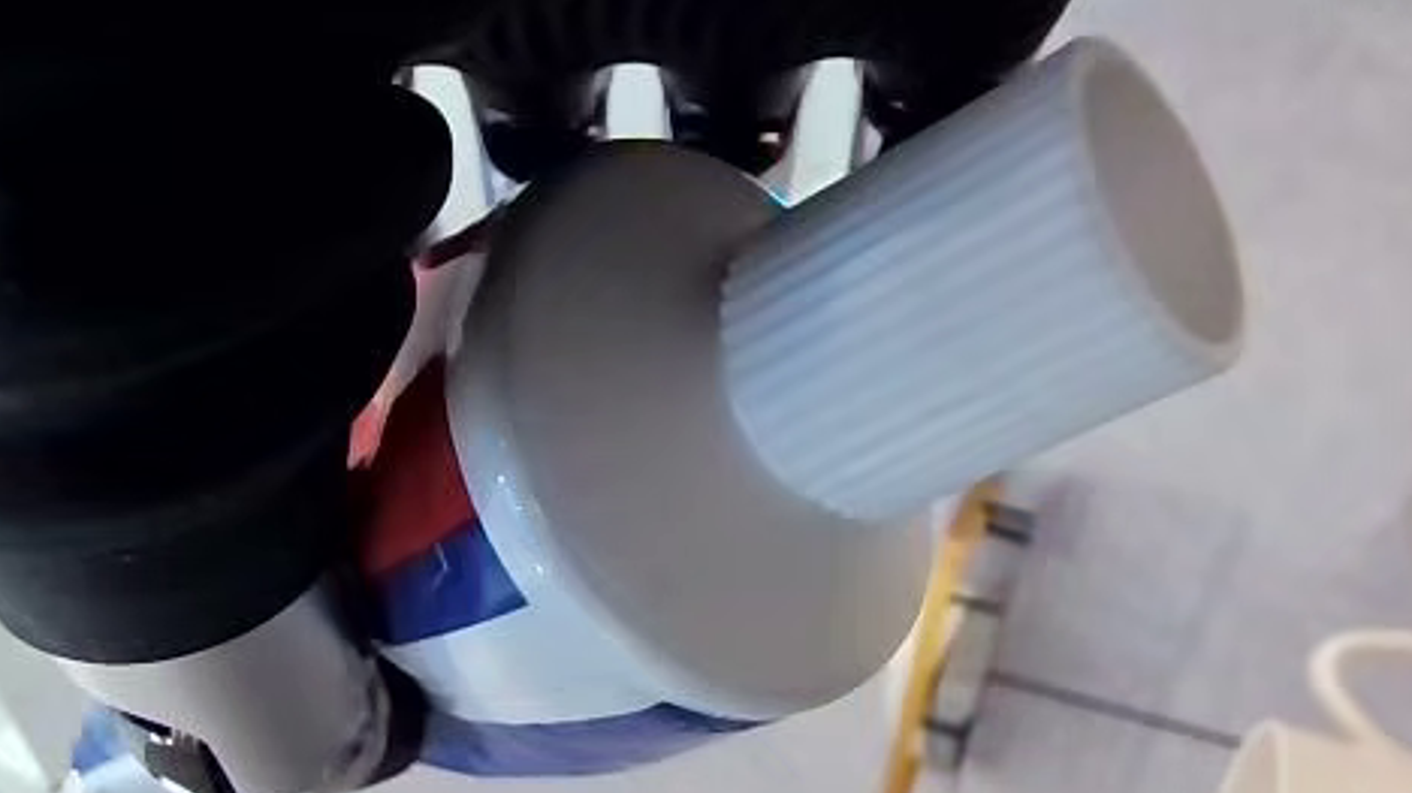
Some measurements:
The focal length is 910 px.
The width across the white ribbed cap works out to 29 millimetres.
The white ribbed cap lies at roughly 70 millimetres from the camera.
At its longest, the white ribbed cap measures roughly 46 millimetres.
